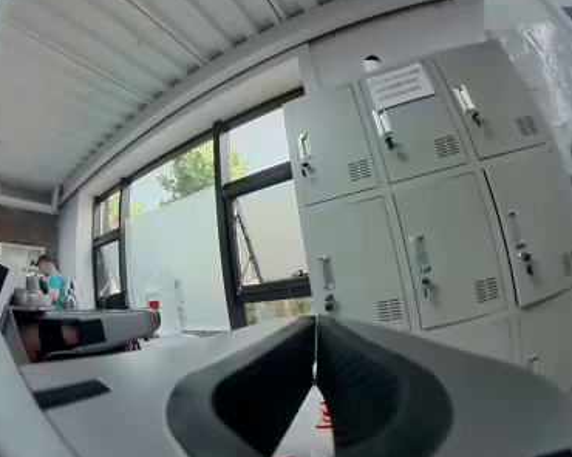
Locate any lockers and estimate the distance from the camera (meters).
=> (433, 203), 0.61 m
